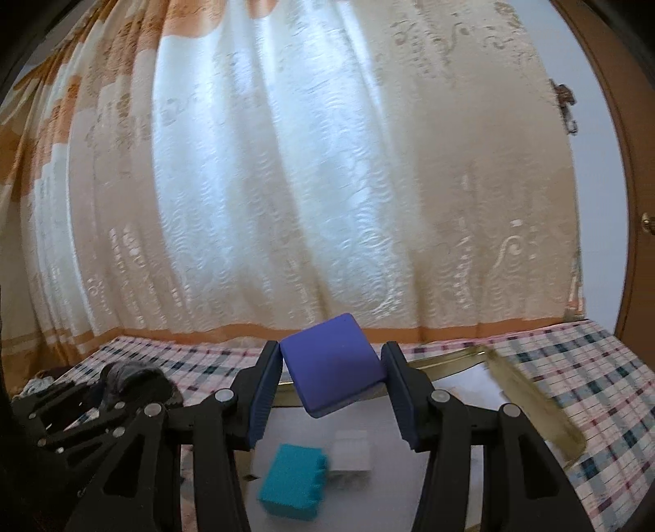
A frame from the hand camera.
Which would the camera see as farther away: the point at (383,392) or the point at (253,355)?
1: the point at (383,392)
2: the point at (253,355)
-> 2
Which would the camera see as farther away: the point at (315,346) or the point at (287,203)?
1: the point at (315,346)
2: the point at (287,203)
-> 2
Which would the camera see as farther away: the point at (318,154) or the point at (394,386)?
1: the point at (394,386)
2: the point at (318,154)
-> 2
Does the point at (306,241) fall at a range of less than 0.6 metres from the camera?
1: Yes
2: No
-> 1
